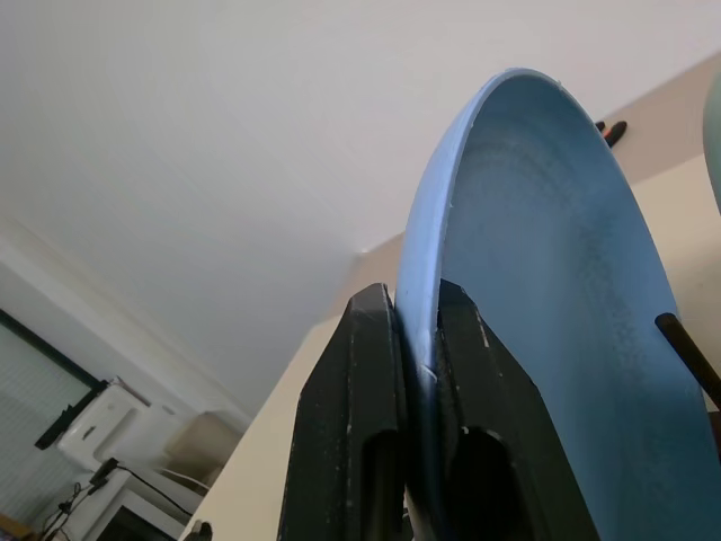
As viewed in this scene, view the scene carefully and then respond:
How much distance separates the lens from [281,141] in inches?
31.36

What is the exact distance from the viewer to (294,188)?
848mm

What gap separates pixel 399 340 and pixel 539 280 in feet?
0.388

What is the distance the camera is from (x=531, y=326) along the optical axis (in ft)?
0.529

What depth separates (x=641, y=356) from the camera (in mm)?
201

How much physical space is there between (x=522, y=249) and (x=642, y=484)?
4.20 inches

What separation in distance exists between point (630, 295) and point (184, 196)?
2.924ft

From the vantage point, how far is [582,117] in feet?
0.581

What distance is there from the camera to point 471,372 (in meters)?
0.064

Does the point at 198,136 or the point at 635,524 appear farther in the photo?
the point at 198,136

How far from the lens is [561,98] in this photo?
0.162 m

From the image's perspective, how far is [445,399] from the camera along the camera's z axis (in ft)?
0.207

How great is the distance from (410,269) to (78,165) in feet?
3.605

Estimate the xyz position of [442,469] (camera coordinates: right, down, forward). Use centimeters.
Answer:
(1.2, 2.8, 6.2)

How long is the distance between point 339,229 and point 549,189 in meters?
0.706

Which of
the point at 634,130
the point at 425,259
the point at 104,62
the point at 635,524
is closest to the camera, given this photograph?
the point at 425,259

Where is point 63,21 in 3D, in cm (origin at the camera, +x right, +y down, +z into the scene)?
(-52.6, -44.8, 79.4)

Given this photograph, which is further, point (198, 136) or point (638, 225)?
point (198, 136)

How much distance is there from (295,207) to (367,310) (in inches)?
32.26

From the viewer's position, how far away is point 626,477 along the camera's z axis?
0.575 feet

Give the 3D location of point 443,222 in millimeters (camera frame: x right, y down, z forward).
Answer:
(16, -9, 81)

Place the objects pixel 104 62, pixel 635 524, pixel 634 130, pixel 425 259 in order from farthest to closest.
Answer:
pixel 104 62
pixel 634 130
pixel 635 524
pixel 425 259

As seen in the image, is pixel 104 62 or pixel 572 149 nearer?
pixel 572 149
